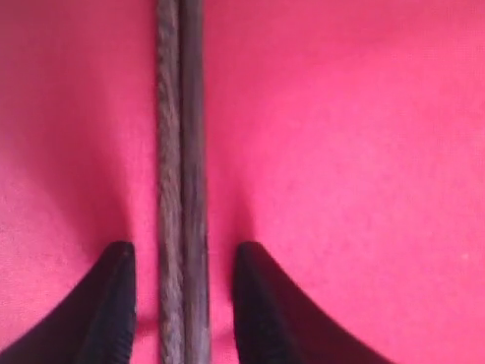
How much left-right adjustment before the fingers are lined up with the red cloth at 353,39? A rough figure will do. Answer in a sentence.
That's 4 cm right.
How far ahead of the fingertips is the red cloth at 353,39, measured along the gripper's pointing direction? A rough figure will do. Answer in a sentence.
It's 2 cm.
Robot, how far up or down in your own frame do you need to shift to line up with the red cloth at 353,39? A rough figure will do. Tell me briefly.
Just 5 cm up.
